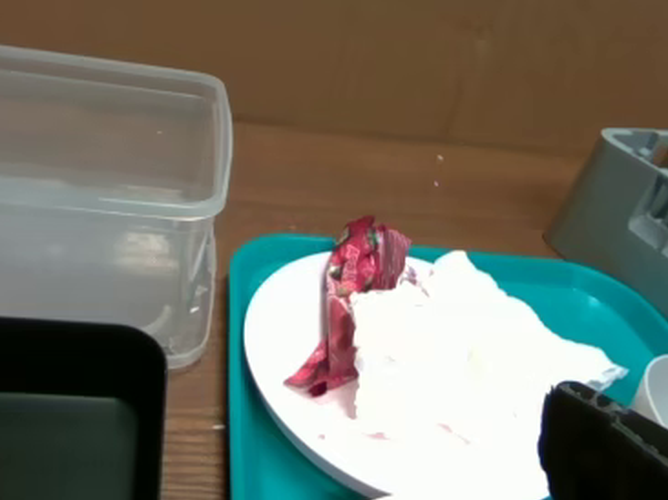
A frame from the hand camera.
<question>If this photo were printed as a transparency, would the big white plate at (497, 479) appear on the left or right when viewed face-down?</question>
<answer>left</answer>
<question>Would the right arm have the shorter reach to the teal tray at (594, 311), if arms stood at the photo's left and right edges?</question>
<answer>yes</answer>
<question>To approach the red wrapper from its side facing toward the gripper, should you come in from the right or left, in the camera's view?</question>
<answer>left</answer>
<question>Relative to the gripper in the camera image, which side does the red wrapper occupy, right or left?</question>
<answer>right</answer>
